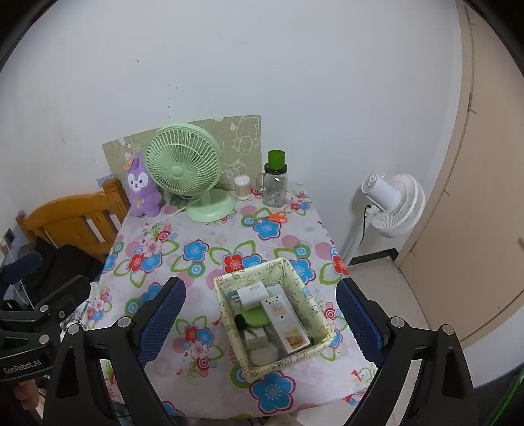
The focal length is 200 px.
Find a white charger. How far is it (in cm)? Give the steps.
Location: (251, 292)
Edge pixels: (240, 300), (267, 290)
Apparent span = √((267 - 240)² + (300 - 290)²) = 29 px
Real span ≈ 5.7 cm
Distance = focal length × real span / apparent span = 200 × 5.7 / 29 = 39.3 cm
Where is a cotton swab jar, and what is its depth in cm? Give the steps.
Location: (242, 187)
Edge pixels: (242, 175), (243, 199)
Apparent span = √((243 - 242)² + (199 - 175)²) = 24 px
Real span ≈ 8.8 cm
Distance = focal length × real span / apparent span = 200 × 8.8 / 24 = 73.3 cm
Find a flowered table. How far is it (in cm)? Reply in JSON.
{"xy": [210, 262], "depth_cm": 52.1}
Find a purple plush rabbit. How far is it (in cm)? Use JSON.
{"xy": [142, 192], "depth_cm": 60.8}
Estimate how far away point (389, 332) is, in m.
0.063
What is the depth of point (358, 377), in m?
0.284
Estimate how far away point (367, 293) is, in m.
1.173
